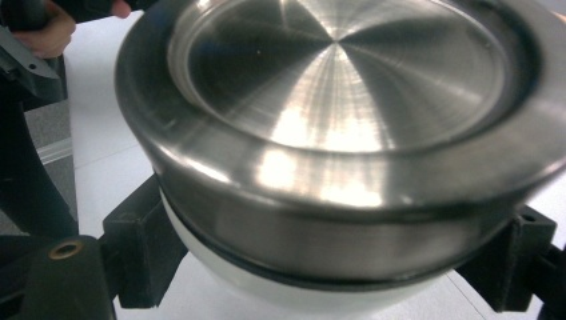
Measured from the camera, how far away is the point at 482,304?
6.48 inches

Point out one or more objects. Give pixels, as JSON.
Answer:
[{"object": "round steel-lidded container", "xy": [334, 127]}]

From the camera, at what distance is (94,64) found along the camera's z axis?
12.73 inches

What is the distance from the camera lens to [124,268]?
66 millimetres

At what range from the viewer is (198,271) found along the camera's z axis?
18.3 centimetres

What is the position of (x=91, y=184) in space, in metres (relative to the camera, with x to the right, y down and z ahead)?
(-0.150, 0.020, 0.226)

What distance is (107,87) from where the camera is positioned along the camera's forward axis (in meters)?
0.299

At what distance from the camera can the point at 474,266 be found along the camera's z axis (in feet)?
0.257

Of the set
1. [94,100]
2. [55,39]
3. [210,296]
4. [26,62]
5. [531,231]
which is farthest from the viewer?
[94,100]

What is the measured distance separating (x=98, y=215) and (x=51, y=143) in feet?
4.603

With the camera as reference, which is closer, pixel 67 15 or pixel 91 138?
pixel 67 15

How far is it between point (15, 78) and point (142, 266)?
0.476 feet

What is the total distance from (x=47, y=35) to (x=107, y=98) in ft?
0.324

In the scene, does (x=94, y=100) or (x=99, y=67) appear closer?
(x=94, y=100)

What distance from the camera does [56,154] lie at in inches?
48.96

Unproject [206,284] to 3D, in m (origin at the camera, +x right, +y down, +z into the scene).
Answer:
(-0.047, 0.077, 0.178)

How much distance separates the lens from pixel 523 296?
70 mm

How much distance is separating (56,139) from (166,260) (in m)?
1.572
